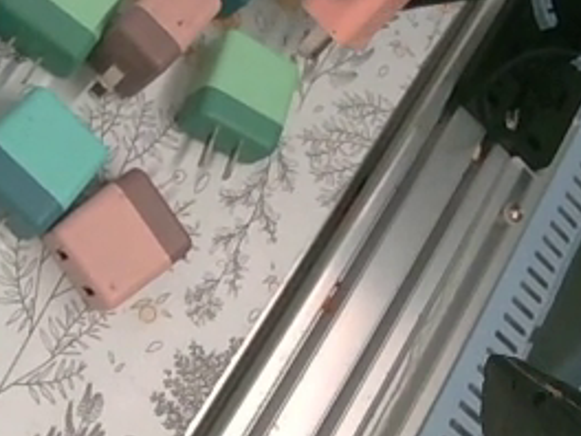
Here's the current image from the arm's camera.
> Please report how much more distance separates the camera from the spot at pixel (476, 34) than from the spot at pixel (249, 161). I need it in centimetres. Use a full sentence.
The range offset of the spot at pixel (476, 34) beyond the spot at pixel (249, 161) is 9.5 cm.
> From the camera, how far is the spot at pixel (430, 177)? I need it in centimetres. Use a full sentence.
Measured from the camera, the spot at pixel (430, 177) is 45.8 cm away.
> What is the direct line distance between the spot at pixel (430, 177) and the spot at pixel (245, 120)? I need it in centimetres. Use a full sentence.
distance from the spot at pixel (430, 177) to the spot at pixel (245, 120) is roughly 12.6 cm
